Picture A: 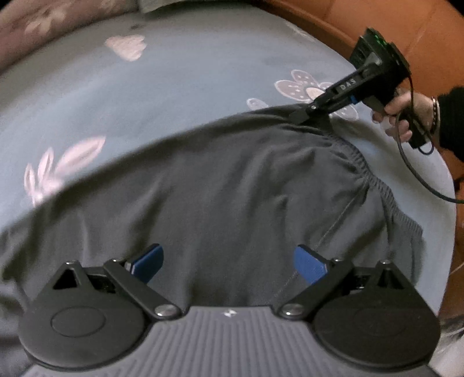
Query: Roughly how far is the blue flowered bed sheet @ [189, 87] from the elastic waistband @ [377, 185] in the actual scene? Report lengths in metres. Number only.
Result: 0.286
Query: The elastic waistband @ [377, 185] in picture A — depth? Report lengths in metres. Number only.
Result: 0.232
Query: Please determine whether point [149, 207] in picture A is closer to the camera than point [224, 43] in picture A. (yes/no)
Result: yes
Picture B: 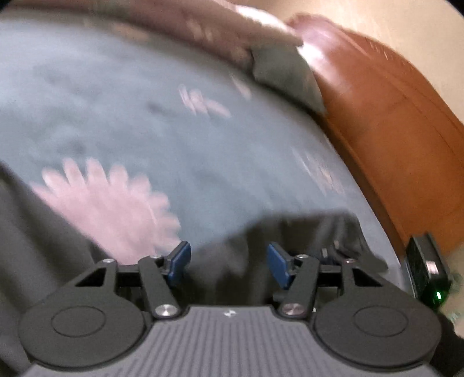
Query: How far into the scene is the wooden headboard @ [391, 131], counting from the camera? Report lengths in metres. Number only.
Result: 0.702
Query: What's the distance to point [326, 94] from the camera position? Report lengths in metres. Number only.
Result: 0.951
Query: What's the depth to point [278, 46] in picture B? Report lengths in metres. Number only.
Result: 0.763
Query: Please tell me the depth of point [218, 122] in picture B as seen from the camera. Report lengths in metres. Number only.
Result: 0.371
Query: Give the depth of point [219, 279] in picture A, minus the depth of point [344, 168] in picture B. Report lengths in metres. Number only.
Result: -0.597
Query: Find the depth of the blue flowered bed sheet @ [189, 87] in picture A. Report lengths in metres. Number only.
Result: 0.274
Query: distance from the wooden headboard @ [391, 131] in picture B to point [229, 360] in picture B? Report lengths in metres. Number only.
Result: 1.004
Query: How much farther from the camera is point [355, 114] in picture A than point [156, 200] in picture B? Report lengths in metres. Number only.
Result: 0.132
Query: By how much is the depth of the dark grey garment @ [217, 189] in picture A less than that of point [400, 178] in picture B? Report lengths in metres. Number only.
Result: 0.446
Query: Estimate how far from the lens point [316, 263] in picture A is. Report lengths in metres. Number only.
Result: 0.110
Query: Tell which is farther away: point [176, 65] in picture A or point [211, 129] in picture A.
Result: point [176, 65] in picture A
